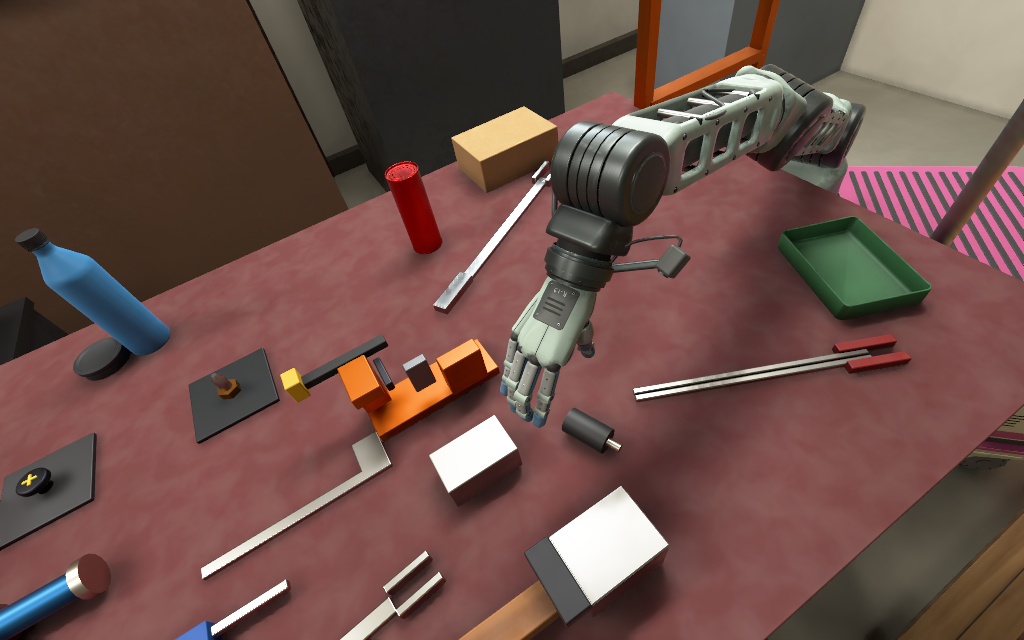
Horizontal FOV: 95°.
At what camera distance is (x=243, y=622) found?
54.9cm

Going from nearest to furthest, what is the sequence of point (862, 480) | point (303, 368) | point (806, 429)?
point (862, 480)
point (806, 429)
point (303, 368)

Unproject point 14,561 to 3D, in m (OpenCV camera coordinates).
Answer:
(-0.680, 0.330, 0.639)

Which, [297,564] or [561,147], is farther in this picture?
[297,564]

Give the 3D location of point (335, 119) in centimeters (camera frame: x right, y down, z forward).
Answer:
(-104.2, -118.4, 276.3)

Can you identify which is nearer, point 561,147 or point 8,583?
point 561,147

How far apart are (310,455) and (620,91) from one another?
9.958 feet

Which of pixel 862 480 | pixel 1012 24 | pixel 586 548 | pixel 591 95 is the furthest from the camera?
pixel 591 95

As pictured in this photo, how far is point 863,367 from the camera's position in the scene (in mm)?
631

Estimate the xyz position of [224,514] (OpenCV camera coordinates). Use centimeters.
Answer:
(-39.3, 26.6, 64.0)

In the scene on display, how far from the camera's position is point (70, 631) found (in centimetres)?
57.0

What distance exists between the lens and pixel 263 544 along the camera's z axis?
60.2 cm

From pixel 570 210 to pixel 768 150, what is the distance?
36.5 cm

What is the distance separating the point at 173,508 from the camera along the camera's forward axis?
65.6cm

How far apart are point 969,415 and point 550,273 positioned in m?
0.579

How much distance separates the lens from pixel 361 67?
1.805 metres

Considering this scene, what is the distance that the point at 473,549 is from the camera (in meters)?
0.564

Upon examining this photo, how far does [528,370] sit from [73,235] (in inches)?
83.50

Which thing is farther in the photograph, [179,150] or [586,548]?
[179,150]

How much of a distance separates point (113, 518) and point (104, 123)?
1.563 m

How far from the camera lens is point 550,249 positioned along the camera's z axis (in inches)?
17.09

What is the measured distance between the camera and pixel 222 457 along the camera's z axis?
699mm

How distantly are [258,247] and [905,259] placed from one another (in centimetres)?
226.0
